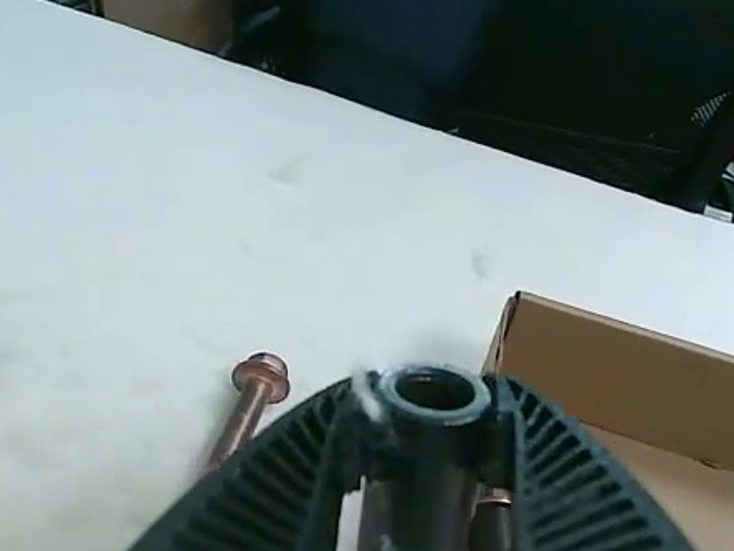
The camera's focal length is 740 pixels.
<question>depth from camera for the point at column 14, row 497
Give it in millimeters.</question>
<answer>230mm.</answer>
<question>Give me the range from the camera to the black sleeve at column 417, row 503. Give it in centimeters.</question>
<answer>12.1cm.</answer>
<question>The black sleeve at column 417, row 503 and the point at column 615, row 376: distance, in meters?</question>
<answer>0.173m.</answer>
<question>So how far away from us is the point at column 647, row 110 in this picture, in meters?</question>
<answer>0.698m.</answer>
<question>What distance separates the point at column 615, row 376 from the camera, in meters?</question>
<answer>0.272m.</answer>
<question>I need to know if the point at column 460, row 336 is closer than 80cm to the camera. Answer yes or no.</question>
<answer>Yes.</answer>
